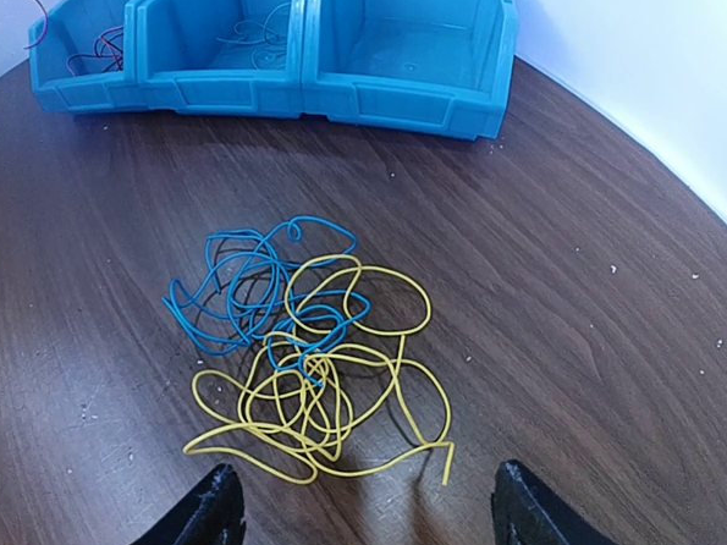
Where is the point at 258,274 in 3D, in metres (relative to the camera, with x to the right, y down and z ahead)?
(-0.069, 0.001, 0.267)

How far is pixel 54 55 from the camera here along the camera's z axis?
310 millimetres

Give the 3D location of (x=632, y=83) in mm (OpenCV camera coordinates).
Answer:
(280, -195, 337)

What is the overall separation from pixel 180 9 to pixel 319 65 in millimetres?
170

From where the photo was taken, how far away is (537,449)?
210mm

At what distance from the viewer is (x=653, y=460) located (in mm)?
200

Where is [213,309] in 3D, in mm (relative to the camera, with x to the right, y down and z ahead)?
(-96, 24, 254)

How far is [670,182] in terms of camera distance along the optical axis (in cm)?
31.5

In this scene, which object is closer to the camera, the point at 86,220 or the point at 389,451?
the point at 389,451

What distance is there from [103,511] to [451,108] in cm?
35.7

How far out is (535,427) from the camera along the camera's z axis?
21.7 cm

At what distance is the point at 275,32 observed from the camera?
41.7cm

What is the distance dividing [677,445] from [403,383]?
194 millimetres

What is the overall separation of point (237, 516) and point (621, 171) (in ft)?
1.255

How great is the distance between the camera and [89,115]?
36.3 cm

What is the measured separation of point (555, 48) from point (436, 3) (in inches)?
5.71

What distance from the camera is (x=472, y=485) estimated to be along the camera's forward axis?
0.202 metres

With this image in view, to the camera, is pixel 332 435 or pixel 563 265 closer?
pixel 332 435

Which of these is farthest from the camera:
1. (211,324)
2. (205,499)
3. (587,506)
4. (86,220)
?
(86,220)

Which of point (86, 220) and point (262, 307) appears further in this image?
point (86, 220)

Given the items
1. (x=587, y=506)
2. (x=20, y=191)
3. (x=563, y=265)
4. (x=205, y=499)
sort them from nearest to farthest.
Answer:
(x=205, y=499)
(x=587, y=506)
(x=563, y=265)
(x=20, y=191)

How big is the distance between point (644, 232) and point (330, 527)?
313 millimetres

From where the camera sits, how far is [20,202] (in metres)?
0.304
